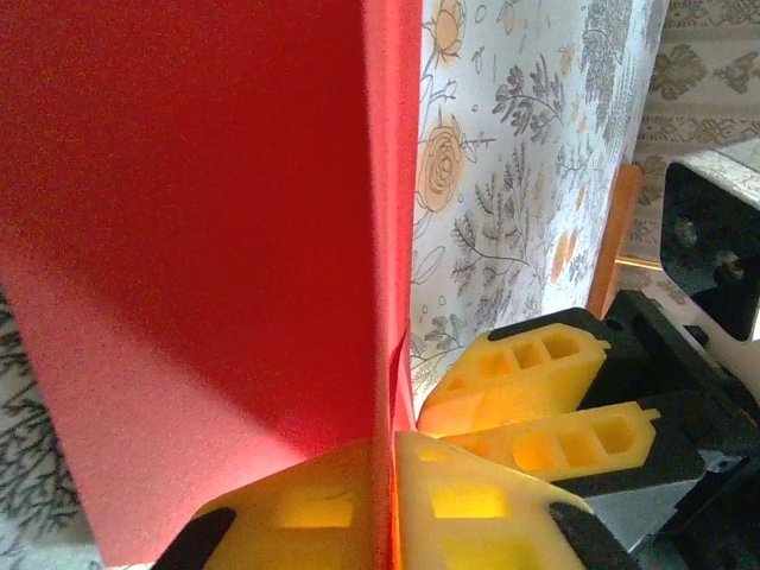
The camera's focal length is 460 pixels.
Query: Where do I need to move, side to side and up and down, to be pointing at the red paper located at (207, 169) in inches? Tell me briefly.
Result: I'd say 1.1 inches to the left and 2.2 inches up.
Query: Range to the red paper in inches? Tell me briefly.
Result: I'd say 2.8 inches.
